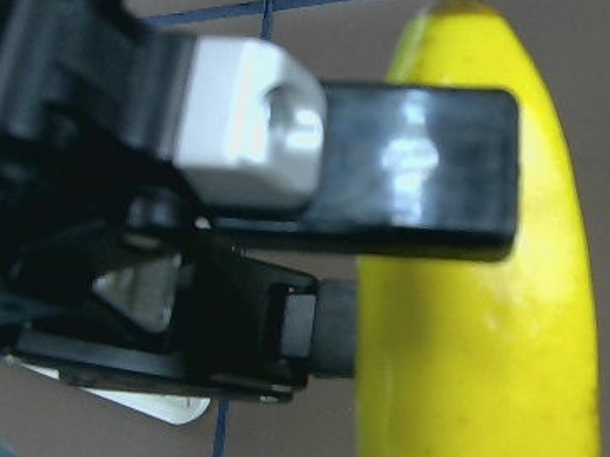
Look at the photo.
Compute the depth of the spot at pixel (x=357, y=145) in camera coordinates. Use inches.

Somewhere near 4.1 inches.

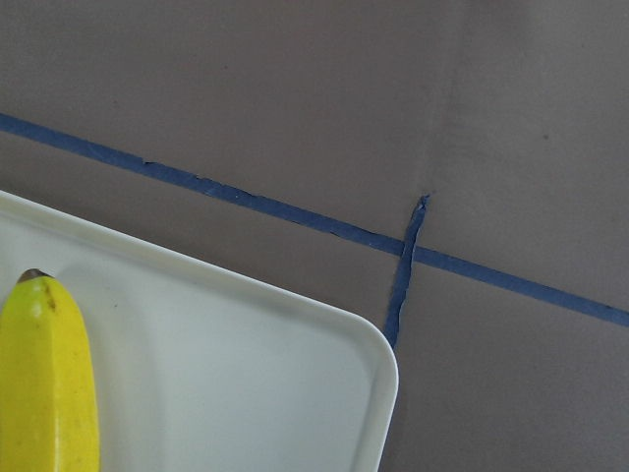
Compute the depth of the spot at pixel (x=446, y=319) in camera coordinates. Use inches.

Somewhere near 10.7 inches.

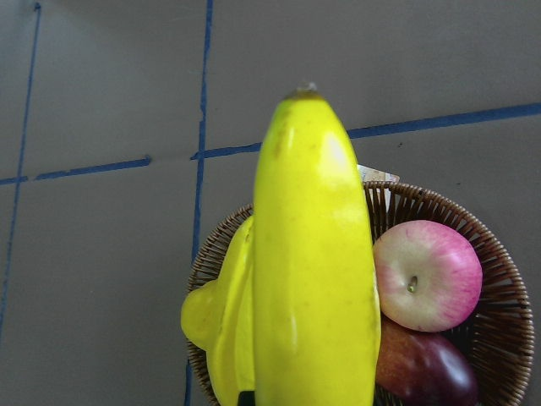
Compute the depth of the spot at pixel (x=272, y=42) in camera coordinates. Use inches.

Somewhere near 18.5 inches.

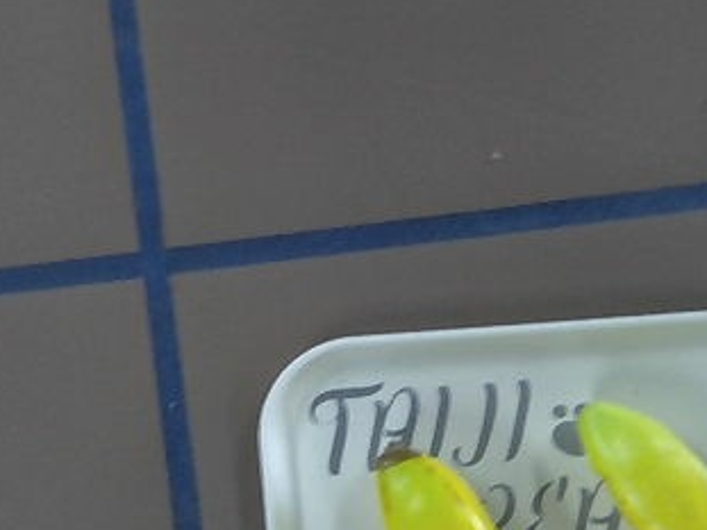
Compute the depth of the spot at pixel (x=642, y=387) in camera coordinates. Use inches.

Somewhere near 14.7 inches.

